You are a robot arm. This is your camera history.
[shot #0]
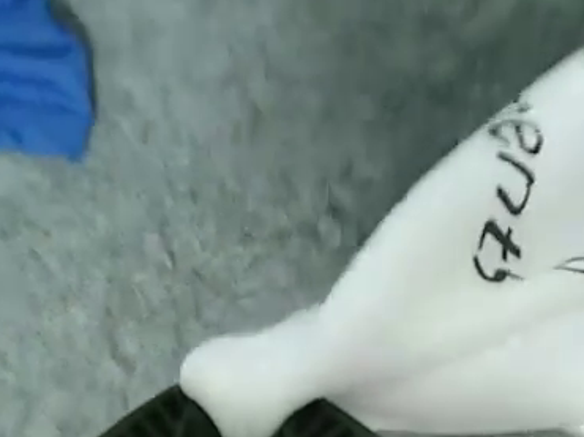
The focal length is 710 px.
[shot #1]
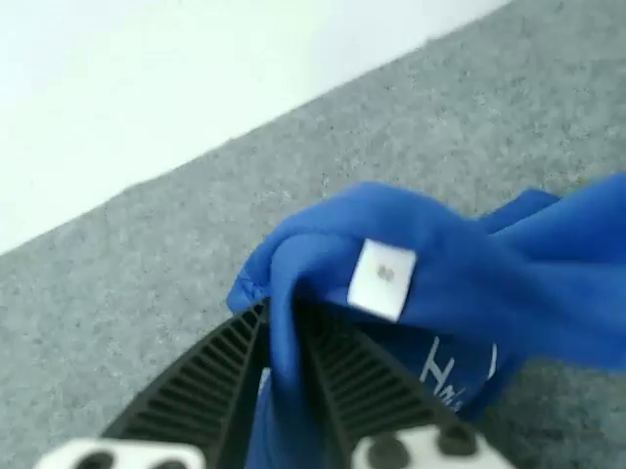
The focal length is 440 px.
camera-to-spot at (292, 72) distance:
41 cm
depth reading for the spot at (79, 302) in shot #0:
27 cm
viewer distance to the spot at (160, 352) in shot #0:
27 cm
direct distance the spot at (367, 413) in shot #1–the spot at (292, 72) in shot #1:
37 cm
